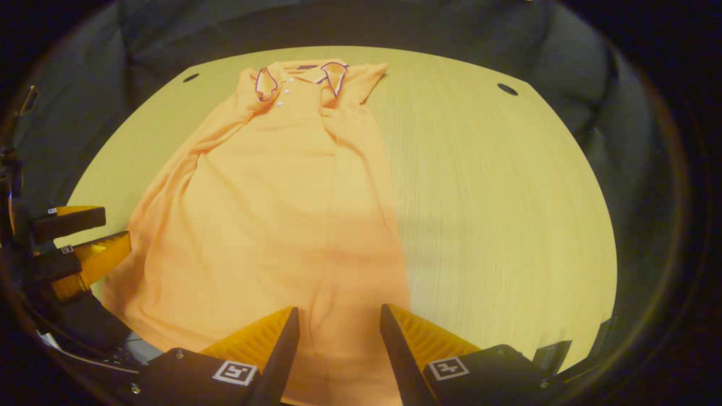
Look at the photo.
[request] Tell me the distance from the viewpoint to the point at (307, 377).
a: 7.9 cm
b: 11.9 cm
[reply] b
[request] Tell me the distance from the viewpoint to the point at (441, 343).
a: 8.8 cm
b: 4.1 cm
c: 2.8 cm
d: 6.0 cm
[reply] a
[request] Kindly provide the distance between the point at (502, 204) and the point at (432, 154).
a: 10.1 cm
b: 5.6 cm
[reply] a
[request] the depth at the point at (373, 208)?
a: 20.3 cm
b: 14.1 cm
[reply] a
[request] Camera-to-point at (385, 41) range?
a: 45.8 cm
b: 79.5 cm
[reply] a
[request] If I'm looking through this camera, how far away is the point at (331, 364)?
a: 7.9 cm
b: 12.9 cm
[reply] b
[request] Between the point at (385, 41) and the point at (441, 343), how far is it?
a: 19.9 cm
b: 124.3 cm
c: 36.6 cm
d: 67.5 cm
[reply] d
[request] what depth is the point at (502, 204) at
a: 21.5 cm
b: 14.7 cm
[reply] a
